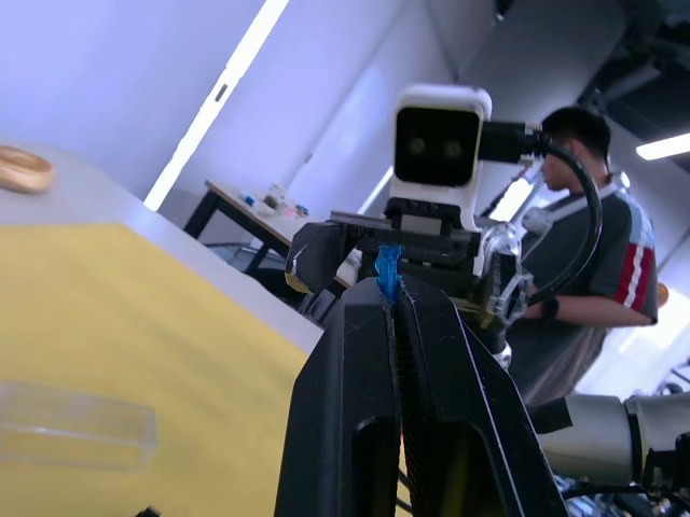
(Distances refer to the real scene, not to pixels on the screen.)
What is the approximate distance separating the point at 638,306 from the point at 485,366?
1.178 m

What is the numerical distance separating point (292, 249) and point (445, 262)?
73 millimetres

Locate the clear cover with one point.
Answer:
(76, 425)

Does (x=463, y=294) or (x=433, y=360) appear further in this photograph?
(x=463, y=294)

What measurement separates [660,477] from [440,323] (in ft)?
1.141

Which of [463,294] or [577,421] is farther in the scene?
[577,421]

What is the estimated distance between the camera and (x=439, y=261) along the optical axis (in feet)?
0.658

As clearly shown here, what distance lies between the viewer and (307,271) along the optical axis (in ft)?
0.608

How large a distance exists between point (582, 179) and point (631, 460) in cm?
23.2

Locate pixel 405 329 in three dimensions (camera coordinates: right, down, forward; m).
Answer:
(0.011, 0.013, 0.075)

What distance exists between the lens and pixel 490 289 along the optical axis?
0.208 meters

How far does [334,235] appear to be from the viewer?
211 millimetres

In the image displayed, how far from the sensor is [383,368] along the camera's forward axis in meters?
0.063

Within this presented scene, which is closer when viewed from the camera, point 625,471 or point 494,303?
point 494,303

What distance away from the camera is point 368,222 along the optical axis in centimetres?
22.4

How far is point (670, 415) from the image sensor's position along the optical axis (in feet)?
1.039

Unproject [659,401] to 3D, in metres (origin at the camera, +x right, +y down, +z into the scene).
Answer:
(0.250, 0.115, 0.330)

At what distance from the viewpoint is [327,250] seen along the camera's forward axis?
0.203m
